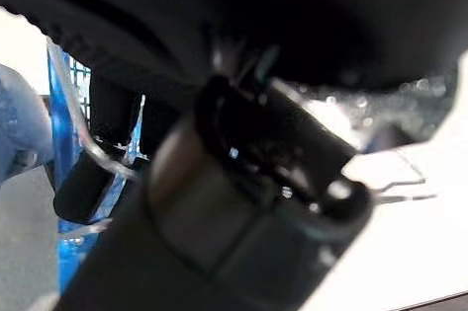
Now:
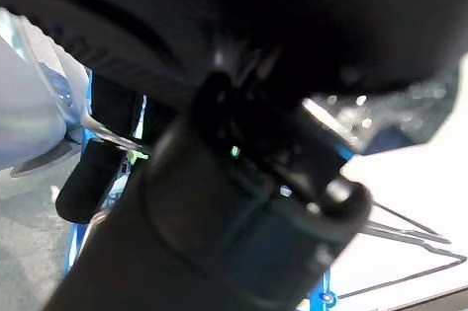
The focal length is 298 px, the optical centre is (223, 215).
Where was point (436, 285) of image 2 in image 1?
[377, 306]
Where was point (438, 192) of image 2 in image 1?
[383, 221]
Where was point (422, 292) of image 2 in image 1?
out of view
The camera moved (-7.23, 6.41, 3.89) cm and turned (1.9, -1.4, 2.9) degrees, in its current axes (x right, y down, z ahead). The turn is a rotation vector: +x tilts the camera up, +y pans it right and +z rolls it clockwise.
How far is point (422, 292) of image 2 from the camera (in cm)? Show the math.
In image 1: out of view, so can't triangulate
Depth by eye ≈ 63.2 cm
